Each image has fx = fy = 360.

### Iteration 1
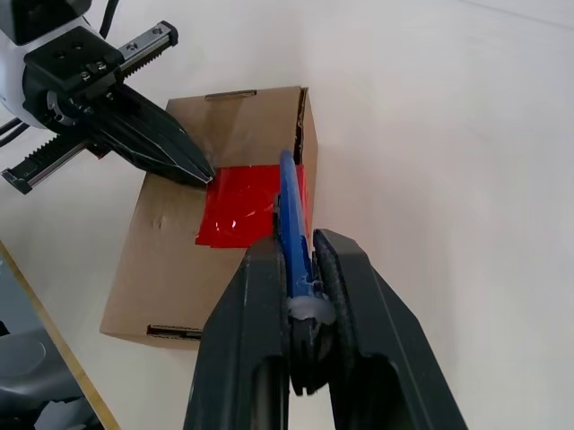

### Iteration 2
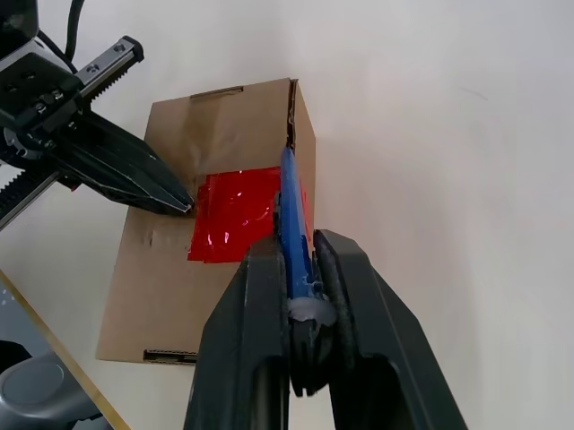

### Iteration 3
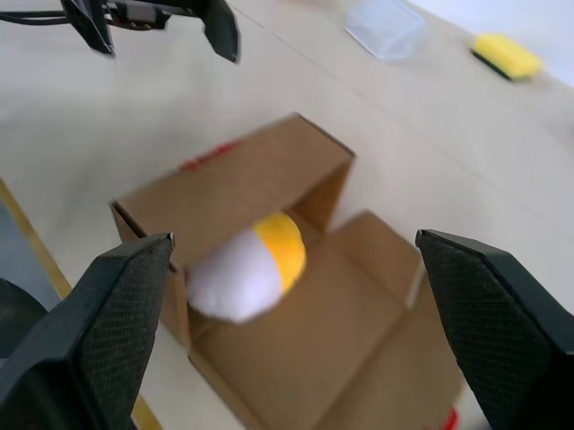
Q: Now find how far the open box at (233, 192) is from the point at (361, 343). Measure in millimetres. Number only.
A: 132
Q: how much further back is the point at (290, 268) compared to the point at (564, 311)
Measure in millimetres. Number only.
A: 182
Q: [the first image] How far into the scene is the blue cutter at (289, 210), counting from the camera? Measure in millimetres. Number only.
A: 96
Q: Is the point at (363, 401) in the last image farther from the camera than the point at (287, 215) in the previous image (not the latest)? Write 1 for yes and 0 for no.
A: 1
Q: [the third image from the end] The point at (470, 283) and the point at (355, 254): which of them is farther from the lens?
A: point at (470, 283)
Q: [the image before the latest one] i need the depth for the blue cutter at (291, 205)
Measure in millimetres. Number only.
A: 96
